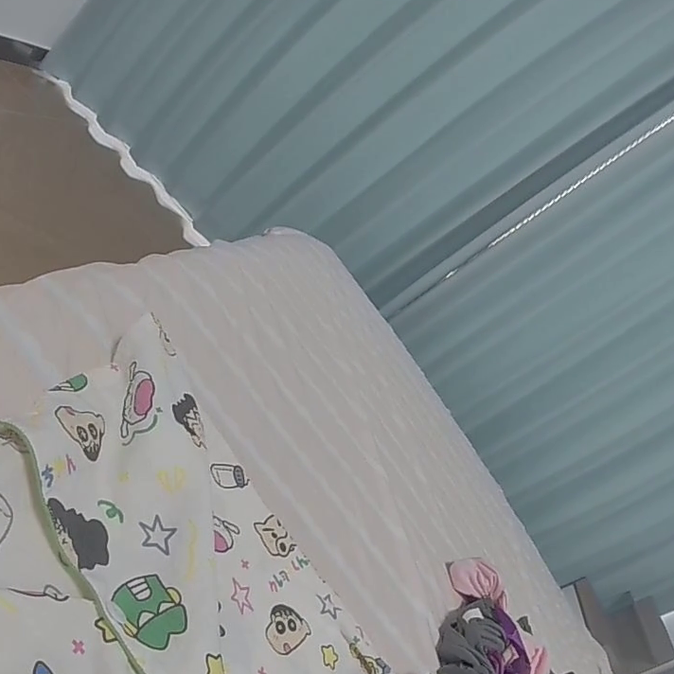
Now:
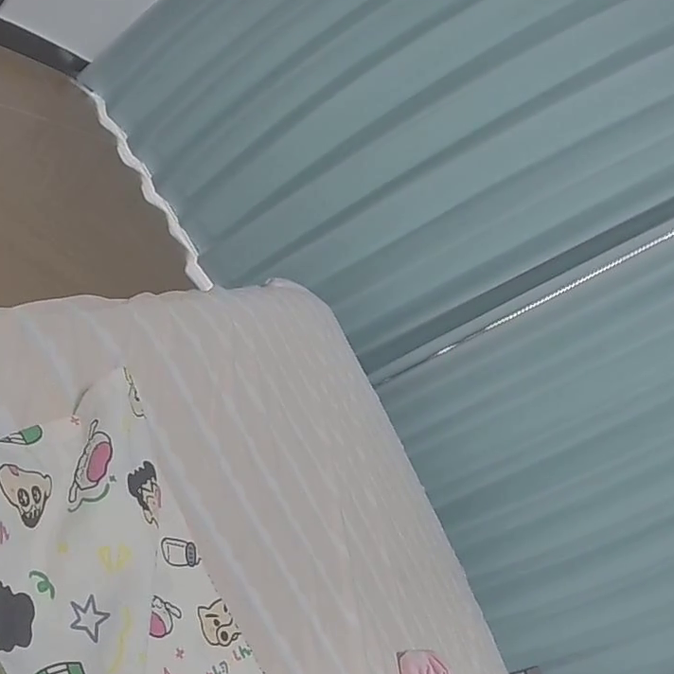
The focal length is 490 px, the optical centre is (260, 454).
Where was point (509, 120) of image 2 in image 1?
[478, 37]
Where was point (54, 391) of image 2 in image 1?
[91, 343]
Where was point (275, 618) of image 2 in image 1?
[326, 532]
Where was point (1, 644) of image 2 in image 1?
[83, 563]
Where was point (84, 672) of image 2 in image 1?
[161, 582]
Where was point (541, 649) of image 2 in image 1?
[588, 559]
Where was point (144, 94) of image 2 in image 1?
[107, 71]
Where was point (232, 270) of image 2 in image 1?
[229, 228]
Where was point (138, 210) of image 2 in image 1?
[123, 186]
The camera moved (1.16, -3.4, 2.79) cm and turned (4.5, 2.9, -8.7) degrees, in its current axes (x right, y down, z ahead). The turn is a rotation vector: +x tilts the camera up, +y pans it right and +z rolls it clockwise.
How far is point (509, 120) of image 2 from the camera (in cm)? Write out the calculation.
Same point in image 1: (478, 37)
Lens distortion: too large to triangulate
Depth ~ 119.9 cm
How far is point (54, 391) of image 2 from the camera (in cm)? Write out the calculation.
Same point in image 1: (91, 343)
Lens distortion: too large to triangulate
Depth ~ 35.3 cm
